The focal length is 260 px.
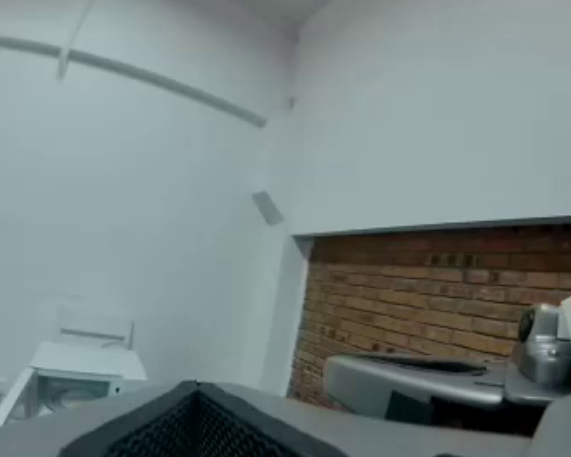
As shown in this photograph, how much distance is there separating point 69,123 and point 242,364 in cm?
165.6

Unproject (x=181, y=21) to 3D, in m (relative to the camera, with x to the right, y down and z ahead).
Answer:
(-0.527, -1.304, 1.319)

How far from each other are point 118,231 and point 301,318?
114.2 centimetres

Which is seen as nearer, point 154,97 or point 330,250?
point 154,97

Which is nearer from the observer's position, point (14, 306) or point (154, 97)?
point (14, 306)

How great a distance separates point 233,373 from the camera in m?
1.411

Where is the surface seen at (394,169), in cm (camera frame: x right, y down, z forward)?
(49.5, -26.4, 122.2)

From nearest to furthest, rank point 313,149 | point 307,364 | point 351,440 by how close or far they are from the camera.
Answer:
point 351,440
point 307,364
point 313,149

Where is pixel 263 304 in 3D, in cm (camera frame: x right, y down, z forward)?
(-11.7, 44.1, 149.6)

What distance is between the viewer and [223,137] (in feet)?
4.886

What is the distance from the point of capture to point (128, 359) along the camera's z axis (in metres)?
0.864

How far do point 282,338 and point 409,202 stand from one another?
98.0 cm

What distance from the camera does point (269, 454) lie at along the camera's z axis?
0.201 ft

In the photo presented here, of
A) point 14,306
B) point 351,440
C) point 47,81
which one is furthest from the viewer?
point 47,81

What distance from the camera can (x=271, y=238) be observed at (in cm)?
159.4

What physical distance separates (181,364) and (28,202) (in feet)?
3.743

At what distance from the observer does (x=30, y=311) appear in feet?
2.404

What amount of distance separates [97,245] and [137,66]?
98.0 centimetres

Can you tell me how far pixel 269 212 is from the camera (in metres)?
1.585

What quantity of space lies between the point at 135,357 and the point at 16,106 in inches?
53.05

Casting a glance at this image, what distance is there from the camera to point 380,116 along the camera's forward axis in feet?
4.325

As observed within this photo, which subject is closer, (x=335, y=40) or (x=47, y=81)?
(x=47, y=81)

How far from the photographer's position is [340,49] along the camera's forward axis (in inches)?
62.98
